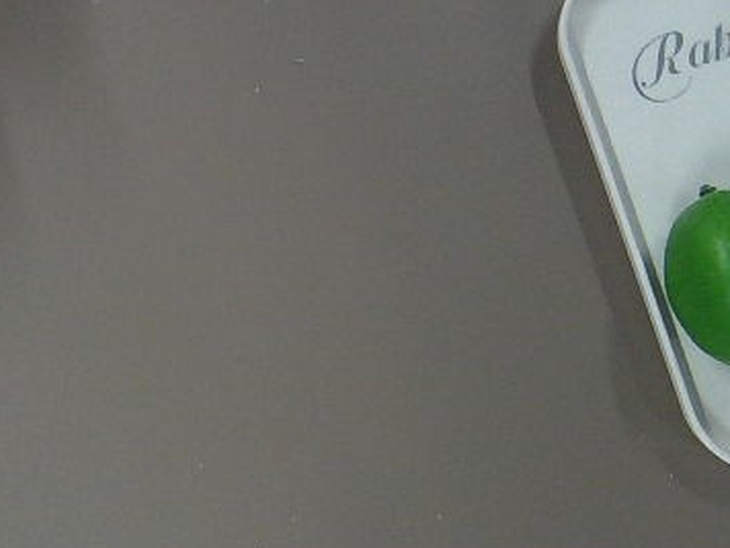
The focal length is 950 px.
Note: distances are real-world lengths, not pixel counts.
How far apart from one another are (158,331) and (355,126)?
0.120 metres

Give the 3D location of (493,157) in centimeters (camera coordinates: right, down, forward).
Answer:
(5.3, -4.9, 41.1)

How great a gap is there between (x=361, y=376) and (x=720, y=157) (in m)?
0.177

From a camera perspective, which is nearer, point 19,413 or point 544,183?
point 19,413

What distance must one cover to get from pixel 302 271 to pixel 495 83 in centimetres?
11.5

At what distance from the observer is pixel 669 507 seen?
0.408m

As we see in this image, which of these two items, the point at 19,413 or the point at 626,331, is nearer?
the point at 19,413

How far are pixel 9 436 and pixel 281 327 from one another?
121mm

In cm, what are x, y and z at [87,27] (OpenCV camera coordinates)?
(-11.8, -10.5, 39.6)

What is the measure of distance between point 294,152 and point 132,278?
86 millimetres

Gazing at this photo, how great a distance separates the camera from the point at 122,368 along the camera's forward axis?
0.387 metres

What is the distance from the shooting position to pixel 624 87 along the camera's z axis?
418mm

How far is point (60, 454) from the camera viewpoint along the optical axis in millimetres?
381

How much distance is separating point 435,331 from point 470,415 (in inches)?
1.47

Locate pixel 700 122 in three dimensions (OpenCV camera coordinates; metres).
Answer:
(0.140, -0.064, 0.420)

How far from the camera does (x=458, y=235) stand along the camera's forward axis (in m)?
0.407

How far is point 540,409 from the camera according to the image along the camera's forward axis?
0.405 m

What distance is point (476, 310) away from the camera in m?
0.405

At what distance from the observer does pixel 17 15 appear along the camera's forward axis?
0.393m

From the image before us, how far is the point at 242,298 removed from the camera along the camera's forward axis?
15.53 inches
